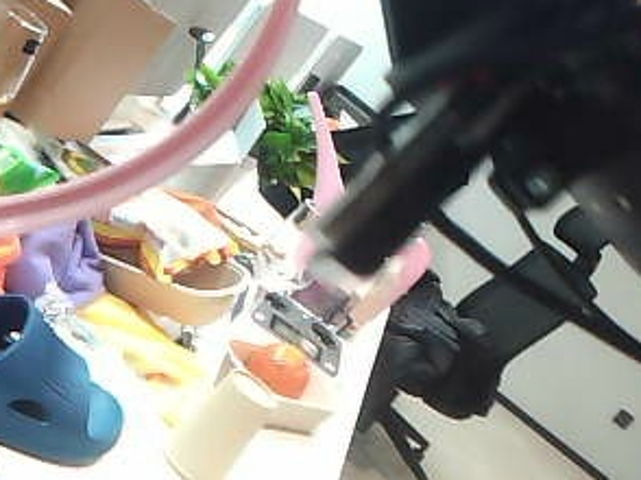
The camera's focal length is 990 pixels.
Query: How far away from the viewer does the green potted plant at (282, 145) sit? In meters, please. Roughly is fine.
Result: 1.6
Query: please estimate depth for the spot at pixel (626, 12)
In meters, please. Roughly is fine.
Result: 0.2
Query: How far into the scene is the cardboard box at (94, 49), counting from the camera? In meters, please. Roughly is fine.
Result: 1.3
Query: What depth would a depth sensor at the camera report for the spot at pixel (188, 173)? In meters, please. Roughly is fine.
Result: 1.4
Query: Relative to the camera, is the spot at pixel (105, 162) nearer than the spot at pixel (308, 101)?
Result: Yes
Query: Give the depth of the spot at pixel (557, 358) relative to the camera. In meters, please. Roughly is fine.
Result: 5.1
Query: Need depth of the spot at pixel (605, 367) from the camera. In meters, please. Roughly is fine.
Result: 5.1
